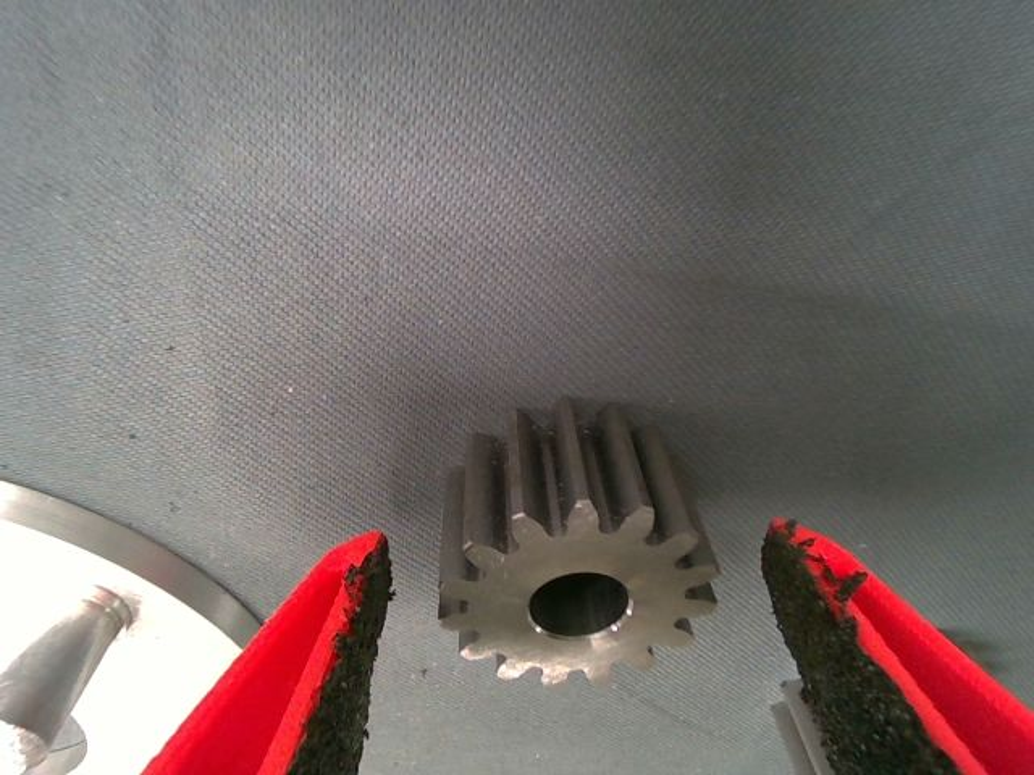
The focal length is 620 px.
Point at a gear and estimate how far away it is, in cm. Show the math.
Location: (574, 565)
Endpoints: (442, 538), (710, 546)
Apparent size = √((710 − 442)² + (546 − 538)²) = 268 px
Actual size ≈ 3.8 cm
Depth = focal length × actual size / apparent size = 620 × 3.8 / 268 = 8.8 cm
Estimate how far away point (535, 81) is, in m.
0.080
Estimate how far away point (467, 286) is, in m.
0.093
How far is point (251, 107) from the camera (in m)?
0.079
